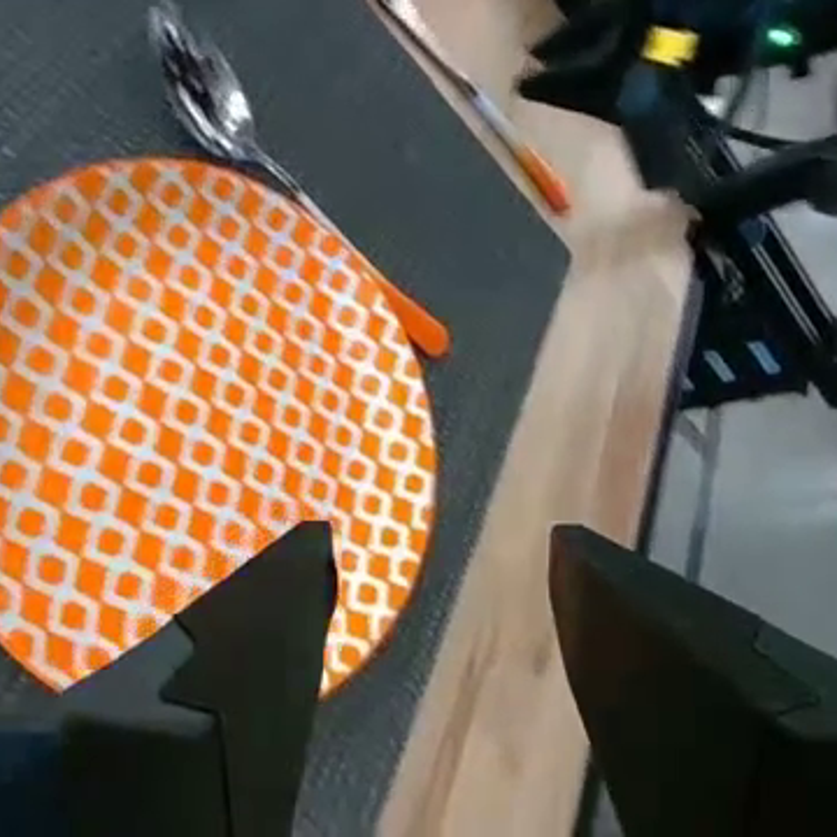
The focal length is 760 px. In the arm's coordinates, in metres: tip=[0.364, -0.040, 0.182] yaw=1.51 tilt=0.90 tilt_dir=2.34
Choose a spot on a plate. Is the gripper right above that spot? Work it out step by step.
Plate: pixel (170, 396)
Going straight down, the gripper lands at: (34, 600)
Error right in the image: about 0.044 m
Error up in the image: about 0.080 m
Image right, in the arm's axes = (cos(yaw), sin(yaw)) = (cos(1.51), sin(1.51)) = (0.061, 0.998)
Image up, in the arm's axes = (-sin(yaw), cos(yaw)) = (-0.998, 0.061)
Move = error right * image right + error up * image up = 0.044 * (0.061, 0.998) + 0.080 * (-0.998, 0.061) = (-0.077, 0.049) m
Goal = tip + move = (0.364, -0.040) + (-0.077, 0.049) = (0.287, 0.009) m
Length of the move = sqrt((-0.077)^2 + 0.049^2) = 0.091 m
Lined up (within 0.02 m)? 0.091 >= 0.02, so no
